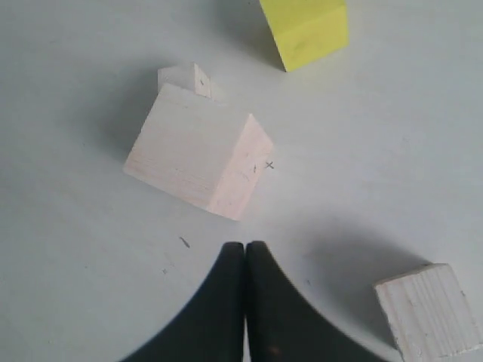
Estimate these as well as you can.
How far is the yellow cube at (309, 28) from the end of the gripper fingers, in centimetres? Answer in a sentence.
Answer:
The gap from the gripper tips to the yellow cube at (309, 28) is around 23.9 cm.
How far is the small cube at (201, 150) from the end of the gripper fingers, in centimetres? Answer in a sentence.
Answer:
The gap from the gripper tips to the small cube at (201, 150) is around 16.3 cm.
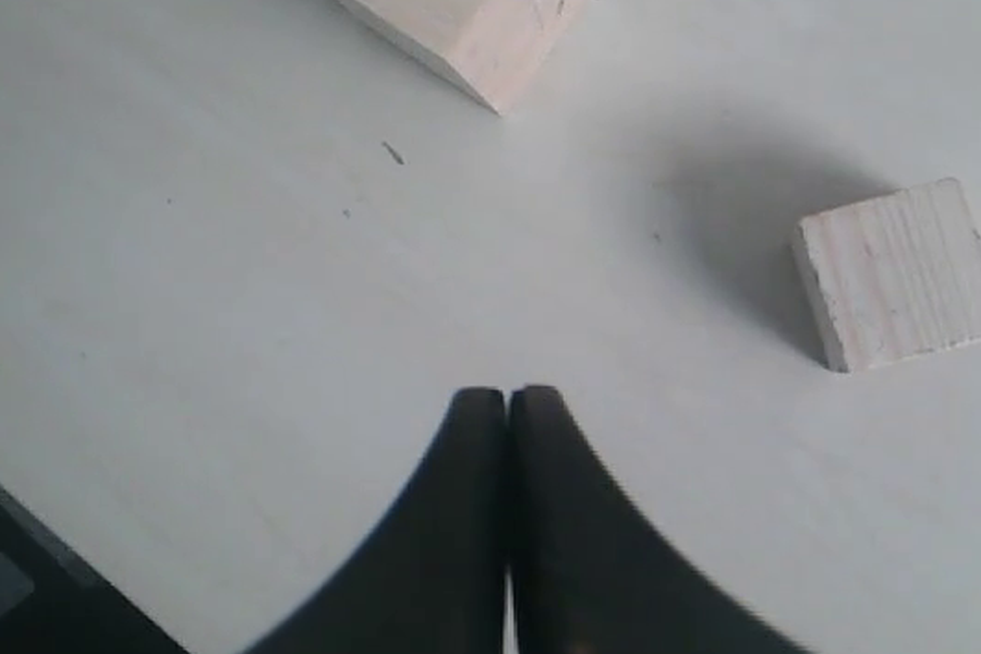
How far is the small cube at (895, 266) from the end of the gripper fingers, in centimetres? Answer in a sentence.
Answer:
The gap from the gripper tips to the small cube at (895, 266) is around 20.4 cm.
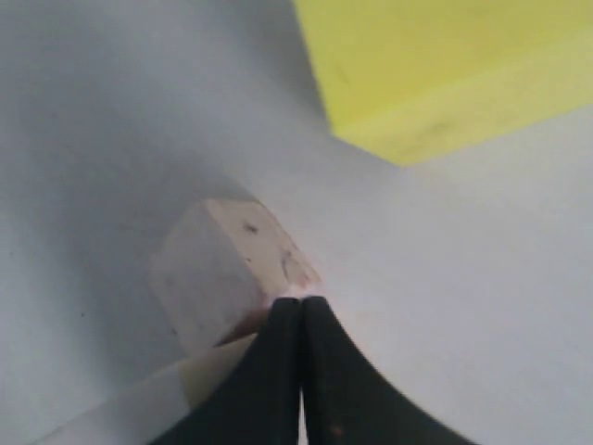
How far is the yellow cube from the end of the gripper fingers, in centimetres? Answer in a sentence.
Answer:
The gap from the gripper tips to the yellow cube is around 6.9 cm.
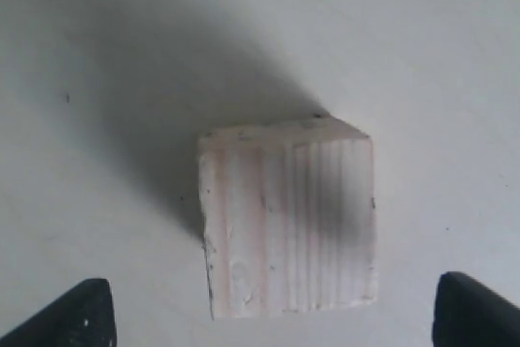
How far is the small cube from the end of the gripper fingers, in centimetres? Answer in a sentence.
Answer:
The gap from the gripper tips to the small cube is around 3.2 cm.
